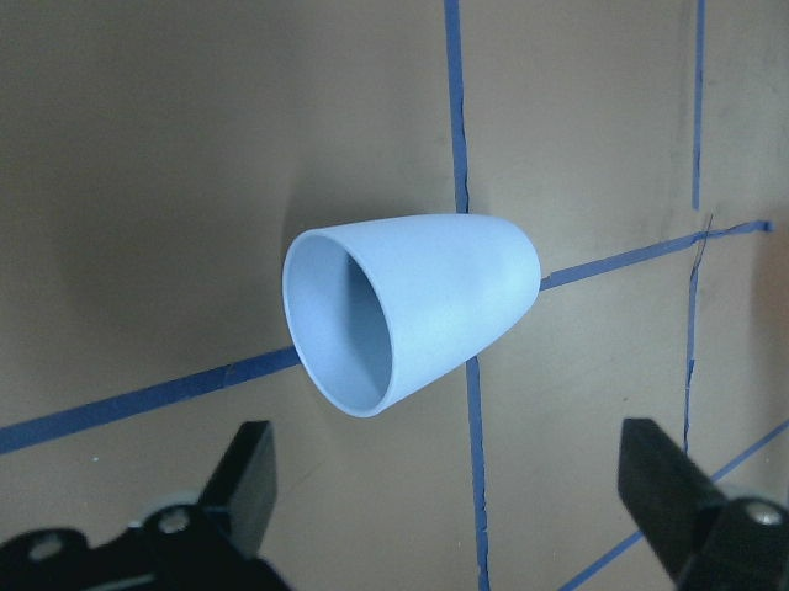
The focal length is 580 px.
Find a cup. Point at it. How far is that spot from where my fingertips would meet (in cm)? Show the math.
Where the fingertips would meet: pixel (446, 433), depth ~ 15.9 cm
Cup: pixel (392, 301), depth ~ 20.7 cm
Forward = object depth - fingertip depth = 20.7 - 15.9 = 4.8 cm
Right of the fingertips ~ -1.6 cm
Down from the fingertips ~ -3.6 cm
Straight-line distance = sqrt(forward**2 + right**2 + down**2) = sqrt(4.8**2 + (-1.6)**2 + (-3.6)**2) = 6.2 cm
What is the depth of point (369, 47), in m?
0.271
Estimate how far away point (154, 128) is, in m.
0.223
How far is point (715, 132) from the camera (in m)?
0.460
